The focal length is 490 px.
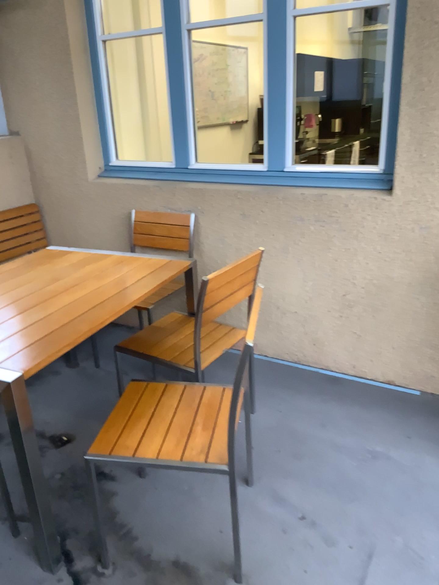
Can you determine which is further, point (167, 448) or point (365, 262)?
point (365, 262)

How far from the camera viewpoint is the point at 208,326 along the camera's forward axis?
2141 mm

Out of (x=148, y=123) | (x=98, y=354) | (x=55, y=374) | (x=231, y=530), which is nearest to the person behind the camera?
(x=231, y=530)

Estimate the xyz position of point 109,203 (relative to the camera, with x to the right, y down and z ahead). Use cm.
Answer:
(-70, -53, 317)

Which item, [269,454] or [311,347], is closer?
[269,454]

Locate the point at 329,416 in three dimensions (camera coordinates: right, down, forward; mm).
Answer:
(534, 626, 2363)

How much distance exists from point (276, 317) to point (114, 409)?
1.32 m

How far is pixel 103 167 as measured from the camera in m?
3.20

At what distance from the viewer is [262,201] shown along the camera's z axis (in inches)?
104

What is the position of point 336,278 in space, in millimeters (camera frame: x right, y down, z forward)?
(612, -38, 2551)

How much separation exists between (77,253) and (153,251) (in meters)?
0.59

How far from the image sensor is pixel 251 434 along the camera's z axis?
2264 mm

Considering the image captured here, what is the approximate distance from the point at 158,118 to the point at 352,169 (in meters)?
1.98

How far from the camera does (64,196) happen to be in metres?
3.36

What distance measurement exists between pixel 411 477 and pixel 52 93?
293 centimetres

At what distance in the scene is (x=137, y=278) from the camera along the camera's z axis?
6.95 feet

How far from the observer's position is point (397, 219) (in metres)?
2.30

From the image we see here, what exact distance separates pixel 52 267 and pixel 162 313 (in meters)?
1.01

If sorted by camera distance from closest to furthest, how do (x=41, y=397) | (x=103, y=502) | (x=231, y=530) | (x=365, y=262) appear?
(x=231, y=530)
(x=103, y=502)
(x=365, y=262)
(x=41, y=397)

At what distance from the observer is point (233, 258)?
284 centimetres

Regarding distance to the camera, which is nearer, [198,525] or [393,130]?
[198,525]

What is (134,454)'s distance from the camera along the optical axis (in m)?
1.48

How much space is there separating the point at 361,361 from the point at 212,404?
1.22m
